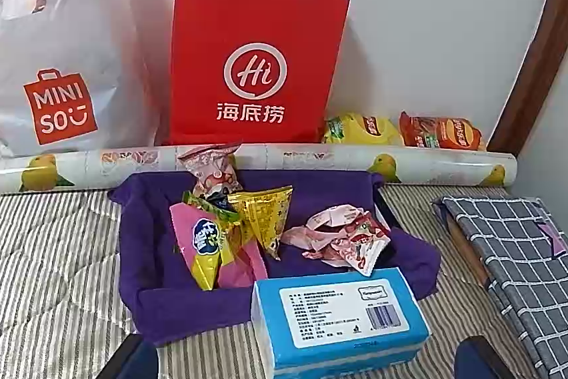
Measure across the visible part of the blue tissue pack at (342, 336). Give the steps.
Actual size ≈ 9.7 cm
Endpoints: (330, 275), (350, 373)
Size in the image = √((350 - 330)² + (373 - 275)²) = 100 px
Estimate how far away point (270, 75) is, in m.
0.525
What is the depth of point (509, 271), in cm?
49.2
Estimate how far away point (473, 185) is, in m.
0.698
